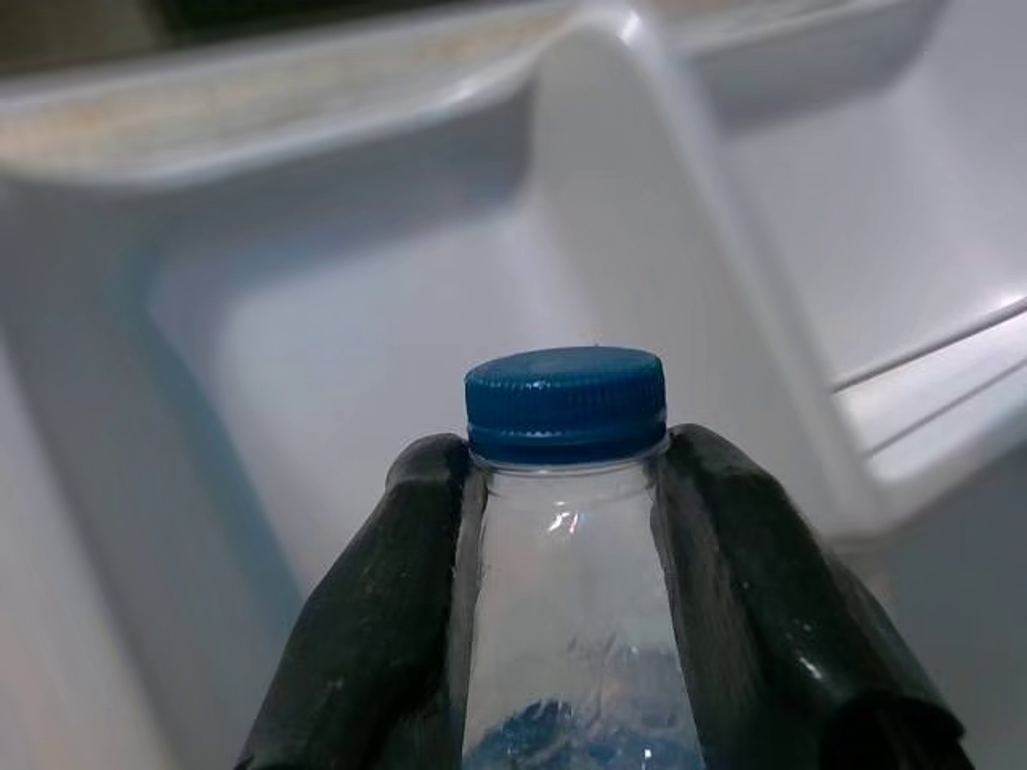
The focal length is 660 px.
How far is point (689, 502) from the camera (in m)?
0.079
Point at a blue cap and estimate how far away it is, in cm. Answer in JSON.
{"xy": [565, 406], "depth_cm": 8.3}
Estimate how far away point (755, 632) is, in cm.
6.0
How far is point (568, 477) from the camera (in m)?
0.086
